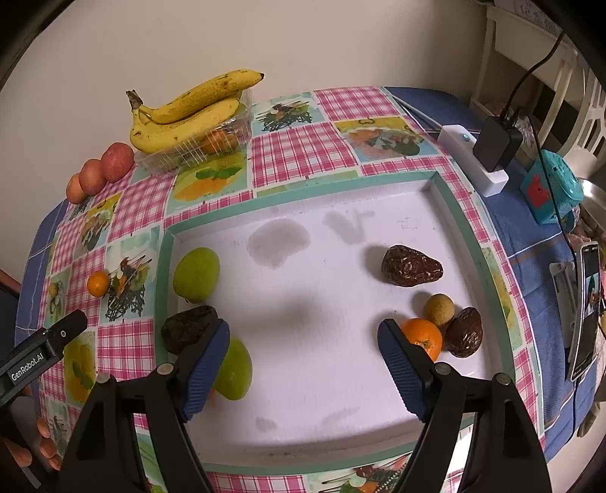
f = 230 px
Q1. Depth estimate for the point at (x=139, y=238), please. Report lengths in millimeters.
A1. I'd estimate 251 mm.

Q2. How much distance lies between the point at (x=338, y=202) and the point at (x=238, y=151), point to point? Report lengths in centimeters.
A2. It comes to 17.2 cm.

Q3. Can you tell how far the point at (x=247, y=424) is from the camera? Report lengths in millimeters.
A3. 154 mm from the camera.

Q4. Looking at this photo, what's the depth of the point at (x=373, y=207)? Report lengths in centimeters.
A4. Somewhere near 22.0 cm.

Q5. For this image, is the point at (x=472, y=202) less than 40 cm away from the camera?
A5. yes

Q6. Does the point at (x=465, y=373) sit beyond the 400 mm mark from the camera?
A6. no

